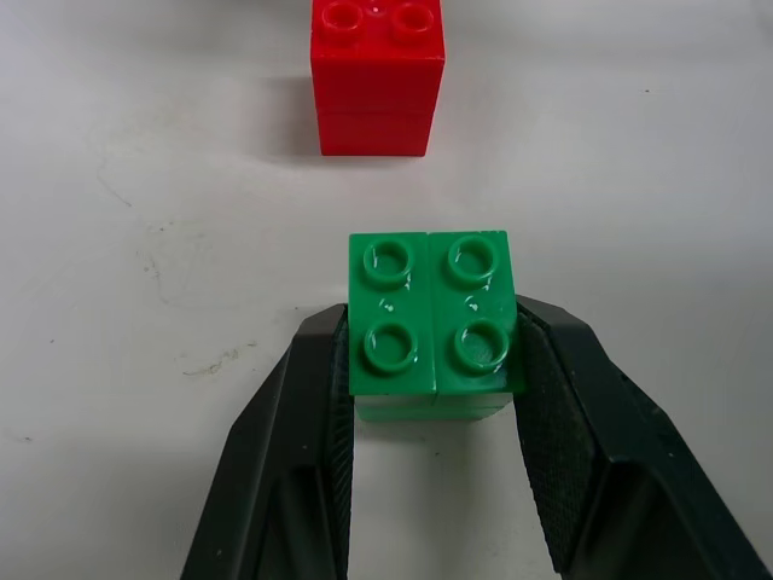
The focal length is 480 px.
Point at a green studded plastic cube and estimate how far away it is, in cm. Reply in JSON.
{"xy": [431, 324], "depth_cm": 9.0}
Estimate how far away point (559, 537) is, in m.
0.073
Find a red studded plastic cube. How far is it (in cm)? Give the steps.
Position in the image: (376, 75)
Opposite edges: (312, 59), (443, 59)
Size in pixels = 443 − 312 = 131 px
Real size ≈ 2.9 cm
Depth = focal length × real size / size in pixels = 480 × 2.9 / 131 = 10.6 cm
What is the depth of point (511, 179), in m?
0.135
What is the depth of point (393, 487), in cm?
10.4
